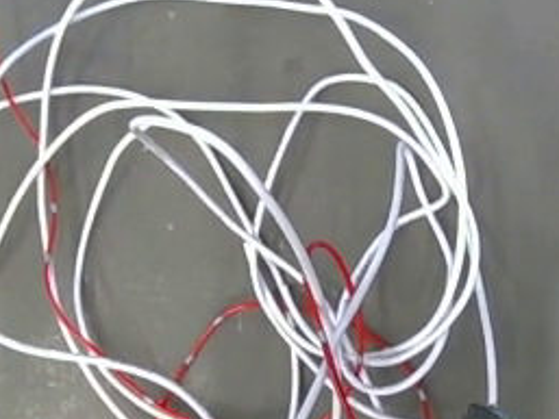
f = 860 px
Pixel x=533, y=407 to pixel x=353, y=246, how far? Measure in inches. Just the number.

2.4

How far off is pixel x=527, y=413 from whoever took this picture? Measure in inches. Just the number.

8.4

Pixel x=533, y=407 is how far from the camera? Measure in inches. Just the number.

8.4

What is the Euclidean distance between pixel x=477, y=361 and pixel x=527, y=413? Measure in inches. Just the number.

0.7

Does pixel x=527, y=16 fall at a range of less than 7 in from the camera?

No.

